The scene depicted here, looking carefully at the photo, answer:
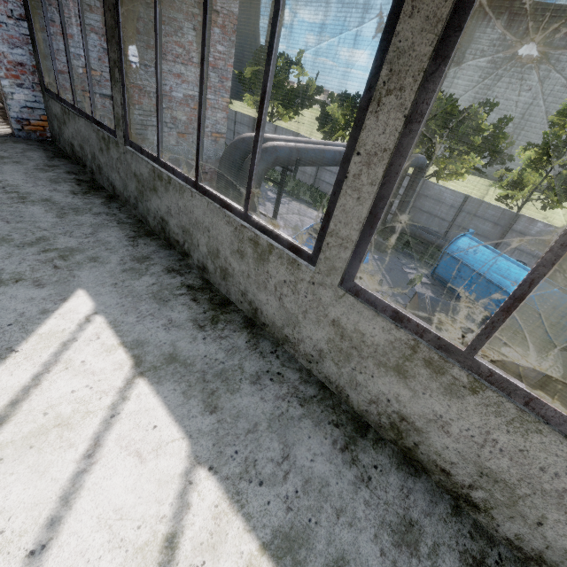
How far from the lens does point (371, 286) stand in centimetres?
710

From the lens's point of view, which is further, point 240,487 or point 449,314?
point 449,314

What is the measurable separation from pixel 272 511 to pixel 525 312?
518 inches

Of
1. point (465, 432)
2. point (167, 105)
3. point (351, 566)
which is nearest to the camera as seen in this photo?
point (351, 566)

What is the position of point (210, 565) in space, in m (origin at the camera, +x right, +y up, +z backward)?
(-0.32, -1.24, -1.24)

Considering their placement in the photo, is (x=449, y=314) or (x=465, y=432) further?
(x=449, y=314)

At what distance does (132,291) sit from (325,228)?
184cm

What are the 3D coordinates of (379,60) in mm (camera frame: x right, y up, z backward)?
(455, 1054, -1341)

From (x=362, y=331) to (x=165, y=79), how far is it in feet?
23.9

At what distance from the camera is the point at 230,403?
6.17ft

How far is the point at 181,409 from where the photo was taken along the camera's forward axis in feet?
5.82

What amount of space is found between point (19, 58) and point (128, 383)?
6.17 metres

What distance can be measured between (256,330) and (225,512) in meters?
1.31

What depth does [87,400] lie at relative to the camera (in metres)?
1.69

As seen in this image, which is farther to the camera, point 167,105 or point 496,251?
point 496,251

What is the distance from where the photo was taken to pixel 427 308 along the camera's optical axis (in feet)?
22.2

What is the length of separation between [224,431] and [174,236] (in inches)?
86.6

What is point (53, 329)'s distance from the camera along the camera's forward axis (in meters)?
2.04

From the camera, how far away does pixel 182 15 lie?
5.90 meters

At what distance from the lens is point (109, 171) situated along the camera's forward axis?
3930 mm

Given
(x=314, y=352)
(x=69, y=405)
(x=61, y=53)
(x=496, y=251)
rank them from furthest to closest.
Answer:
(x=496, y=251), (x=61, y=53), (x=314, y=352), (x=69, y=405)

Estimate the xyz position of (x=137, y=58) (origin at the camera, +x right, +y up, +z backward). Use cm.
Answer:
(-296, 457, -575)

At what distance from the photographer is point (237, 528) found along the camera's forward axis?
1368 mm
